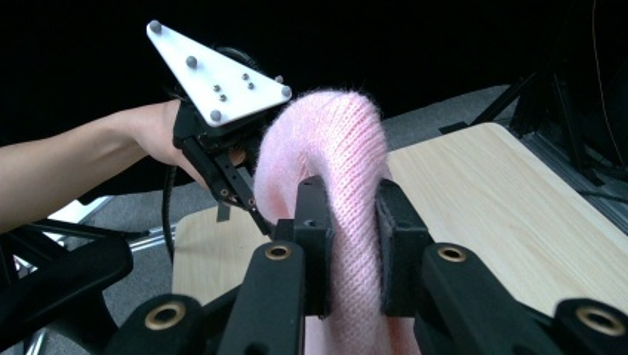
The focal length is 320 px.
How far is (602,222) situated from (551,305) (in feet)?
0.50

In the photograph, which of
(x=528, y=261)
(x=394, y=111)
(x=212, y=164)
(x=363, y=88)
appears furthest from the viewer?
(x=394, y=111)

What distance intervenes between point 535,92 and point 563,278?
1181mm

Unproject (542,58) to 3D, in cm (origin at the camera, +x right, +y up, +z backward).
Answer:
(86.3, 45.1, -119.5)

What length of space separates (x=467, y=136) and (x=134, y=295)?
1274mm

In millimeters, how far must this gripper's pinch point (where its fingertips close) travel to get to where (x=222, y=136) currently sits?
157

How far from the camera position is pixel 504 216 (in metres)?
0.45

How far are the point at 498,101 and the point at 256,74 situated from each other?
1405 mm

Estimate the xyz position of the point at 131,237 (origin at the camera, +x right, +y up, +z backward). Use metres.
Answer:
(-0.781, -0.254, -1.376)

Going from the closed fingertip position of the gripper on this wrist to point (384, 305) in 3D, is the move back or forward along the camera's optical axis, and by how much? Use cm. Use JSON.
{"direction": "back", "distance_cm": 3.2}

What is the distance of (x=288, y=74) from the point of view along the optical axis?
1.06m

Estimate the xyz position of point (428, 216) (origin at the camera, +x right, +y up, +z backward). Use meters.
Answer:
(0.171, -0.056, -0.473)

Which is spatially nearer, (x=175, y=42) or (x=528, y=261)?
(x=175, y=42)

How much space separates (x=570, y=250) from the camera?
401 mm

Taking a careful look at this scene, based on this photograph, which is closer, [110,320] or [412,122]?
[110,320]

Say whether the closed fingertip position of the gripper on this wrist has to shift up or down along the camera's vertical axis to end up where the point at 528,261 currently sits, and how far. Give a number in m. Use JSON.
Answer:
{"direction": "down", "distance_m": 0.096}

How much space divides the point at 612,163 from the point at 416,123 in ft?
2.51

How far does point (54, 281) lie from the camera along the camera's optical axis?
0.46 metres

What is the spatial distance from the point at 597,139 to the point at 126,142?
1.57 m

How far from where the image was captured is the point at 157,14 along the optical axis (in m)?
0.83

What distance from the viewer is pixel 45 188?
12.88 inches

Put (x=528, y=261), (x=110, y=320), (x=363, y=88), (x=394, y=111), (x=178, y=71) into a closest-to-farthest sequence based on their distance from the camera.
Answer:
(x=178, y=71)
(x=528, y=261)
(x=110, y=320)
(x=363, y=88)
(x=394, y=111)

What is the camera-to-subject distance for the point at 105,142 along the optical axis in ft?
0.99

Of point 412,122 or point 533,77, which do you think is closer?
point 533,77

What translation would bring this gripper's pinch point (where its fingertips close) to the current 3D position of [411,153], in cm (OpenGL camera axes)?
(16.5, 5.3, -45.5)

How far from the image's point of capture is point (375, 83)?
3.913 ft

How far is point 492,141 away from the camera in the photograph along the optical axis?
1.816ft
